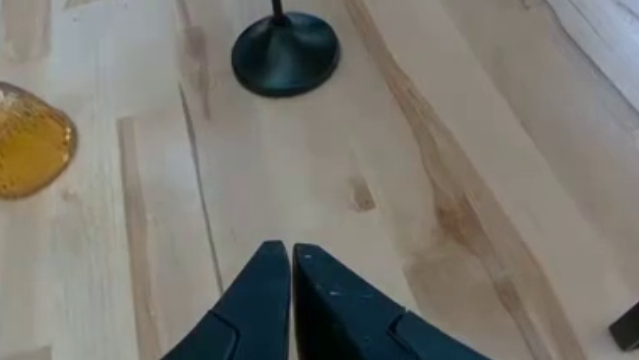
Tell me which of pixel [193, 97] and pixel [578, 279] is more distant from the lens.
pixel [193, 97]

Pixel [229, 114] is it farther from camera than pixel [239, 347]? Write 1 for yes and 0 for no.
1

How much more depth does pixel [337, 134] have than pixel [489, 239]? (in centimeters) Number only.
4.1

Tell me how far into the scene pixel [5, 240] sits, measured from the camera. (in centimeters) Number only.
29.2

